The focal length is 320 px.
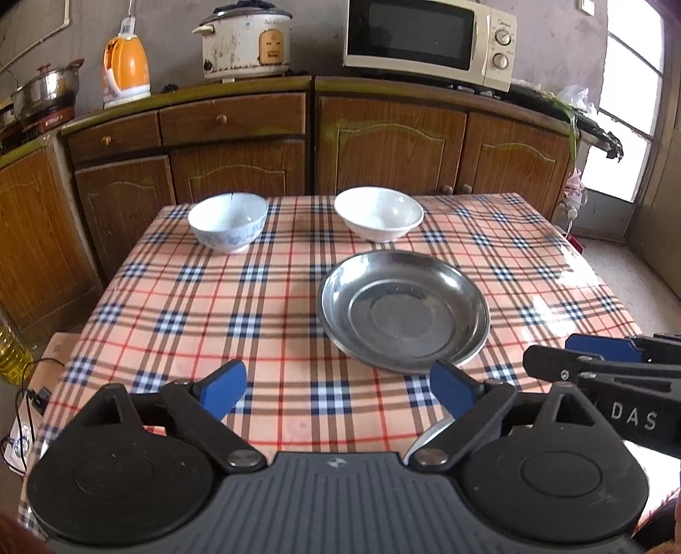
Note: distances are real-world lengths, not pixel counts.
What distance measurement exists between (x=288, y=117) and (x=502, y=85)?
23.76 inches

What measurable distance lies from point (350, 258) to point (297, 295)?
91 mm

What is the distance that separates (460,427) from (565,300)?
1.689ft

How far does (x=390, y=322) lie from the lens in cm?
39.5

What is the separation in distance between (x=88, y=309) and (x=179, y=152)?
717mm

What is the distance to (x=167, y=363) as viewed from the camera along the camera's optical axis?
327 mm

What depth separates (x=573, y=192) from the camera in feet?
3.014

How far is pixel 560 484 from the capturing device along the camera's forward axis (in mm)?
43

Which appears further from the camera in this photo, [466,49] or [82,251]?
[82,251]

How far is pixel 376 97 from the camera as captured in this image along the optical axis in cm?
65.3

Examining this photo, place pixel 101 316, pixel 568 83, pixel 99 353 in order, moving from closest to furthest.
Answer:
pixel 99 353 < pixel 101 316 < pixel 568 83

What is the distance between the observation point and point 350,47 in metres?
0.628

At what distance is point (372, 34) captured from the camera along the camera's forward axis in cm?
60.4

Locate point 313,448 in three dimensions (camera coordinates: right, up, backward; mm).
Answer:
(-24, -148, -274)

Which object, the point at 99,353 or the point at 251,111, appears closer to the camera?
the point at 99,353

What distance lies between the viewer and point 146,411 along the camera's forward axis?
0.083m

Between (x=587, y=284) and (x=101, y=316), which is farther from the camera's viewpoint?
(x=587, y=284)

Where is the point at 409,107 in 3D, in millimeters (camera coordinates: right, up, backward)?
(170, 446, -667)

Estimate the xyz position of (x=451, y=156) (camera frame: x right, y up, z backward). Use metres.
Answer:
(0.296, 0.354, -0.747)

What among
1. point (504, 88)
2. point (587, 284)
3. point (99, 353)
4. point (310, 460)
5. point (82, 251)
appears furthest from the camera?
point (82, 251)

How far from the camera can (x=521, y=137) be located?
2.291 feet

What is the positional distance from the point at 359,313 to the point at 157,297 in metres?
0.288

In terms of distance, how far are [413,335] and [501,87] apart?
2.557ft
